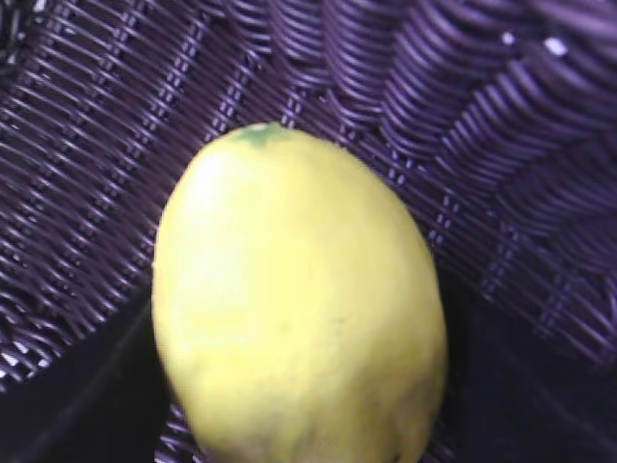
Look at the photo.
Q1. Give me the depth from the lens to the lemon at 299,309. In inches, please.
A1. 3.2

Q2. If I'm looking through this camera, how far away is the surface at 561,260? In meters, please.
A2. 0.136

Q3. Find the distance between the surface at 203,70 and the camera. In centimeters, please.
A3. 15.0

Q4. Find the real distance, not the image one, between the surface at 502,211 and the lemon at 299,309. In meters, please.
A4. 0.079

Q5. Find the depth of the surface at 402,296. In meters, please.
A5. 0.087

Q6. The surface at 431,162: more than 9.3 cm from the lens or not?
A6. yes

